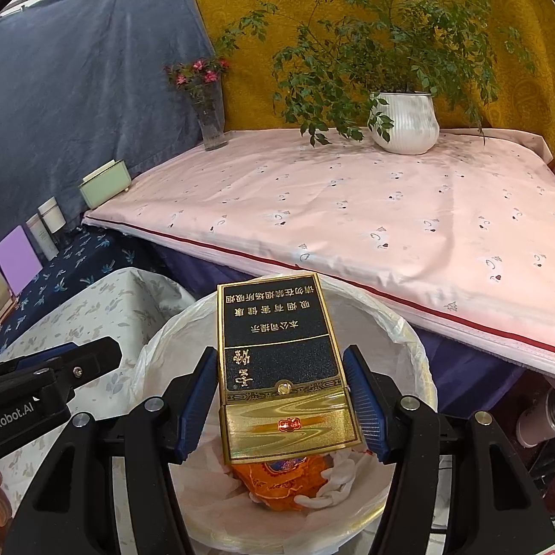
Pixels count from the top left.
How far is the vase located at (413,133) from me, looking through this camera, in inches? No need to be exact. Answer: 16
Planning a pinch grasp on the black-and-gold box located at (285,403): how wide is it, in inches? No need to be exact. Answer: 2
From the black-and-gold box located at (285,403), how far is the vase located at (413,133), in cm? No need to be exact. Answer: 53
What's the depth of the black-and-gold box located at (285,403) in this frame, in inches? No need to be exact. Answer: 4
